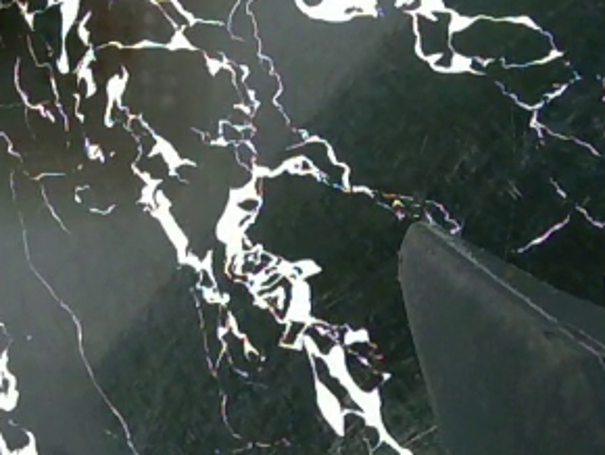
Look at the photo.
Operator: what depth is the point at x=332, y=282 at
Robot: 0.260 metres
Operator: hey which is further back, the point at x=343, y=414 or the point at x=445, y=320
Robot: The point at x=343, y=414
Operator: What depth does the camera see the point at x=94, y=389 at?
Robot: 0.306 metres
Operator: Distance between the point at x=445, y=320 and the point at x=15, y=178 please
Robot: 0.253 metres
Operator: Of the two, the point at x=522, y=57 and the point at x=149, y=245, which is closest to the camera?
Robot: The point at x=522, y=57
Operator: What distance is the point at x=15, y=178 from the camera at?
Robot: 0.339 metres
